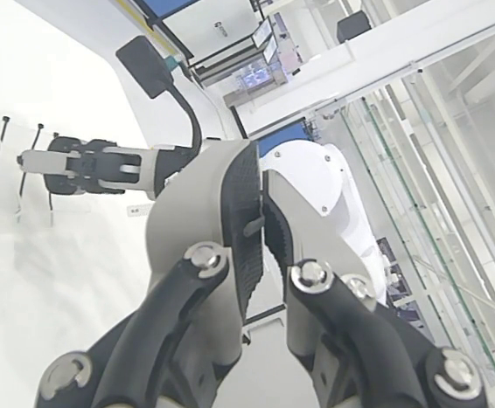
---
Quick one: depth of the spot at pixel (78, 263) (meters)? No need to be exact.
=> 0.4
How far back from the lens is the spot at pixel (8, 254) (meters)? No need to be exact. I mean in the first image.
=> 0.4
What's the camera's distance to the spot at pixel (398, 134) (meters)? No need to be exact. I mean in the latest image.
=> 4.5
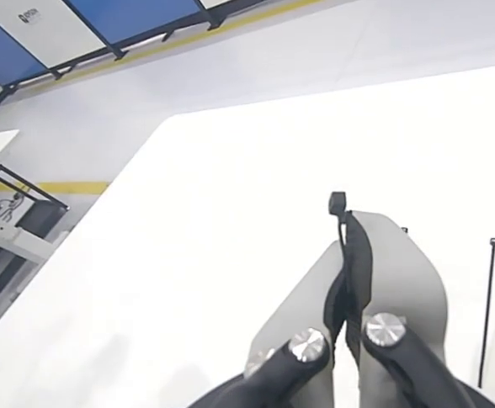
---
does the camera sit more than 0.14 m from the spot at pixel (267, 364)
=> no
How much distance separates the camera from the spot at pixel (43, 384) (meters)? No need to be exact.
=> 0.5
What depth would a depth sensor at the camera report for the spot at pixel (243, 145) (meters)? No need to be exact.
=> 0.5
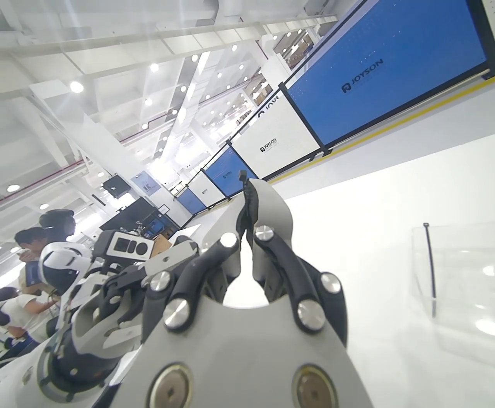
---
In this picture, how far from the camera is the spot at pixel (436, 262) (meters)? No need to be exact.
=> 0.2
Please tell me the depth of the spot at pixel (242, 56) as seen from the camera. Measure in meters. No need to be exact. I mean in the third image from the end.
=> 3.1
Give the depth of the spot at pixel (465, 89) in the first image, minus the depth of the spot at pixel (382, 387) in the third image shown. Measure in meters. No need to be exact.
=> 3.6
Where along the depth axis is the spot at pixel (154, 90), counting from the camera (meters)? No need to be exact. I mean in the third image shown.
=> 3.9
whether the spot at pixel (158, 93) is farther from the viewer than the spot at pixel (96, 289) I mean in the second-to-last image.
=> yes
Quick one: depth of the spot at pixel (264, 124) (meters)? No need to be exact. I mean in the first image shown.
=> 3.0
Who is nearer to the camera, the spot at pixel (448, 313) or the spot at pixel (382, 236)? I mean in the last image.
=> spot at pixel (448, 313)
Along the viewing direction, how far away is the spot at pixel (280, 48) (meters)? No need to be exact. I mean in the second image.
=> 2.2
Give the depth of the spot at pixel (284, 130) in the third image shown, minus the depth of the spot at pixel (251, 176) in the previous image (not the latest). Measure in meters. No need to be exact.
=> 1.9
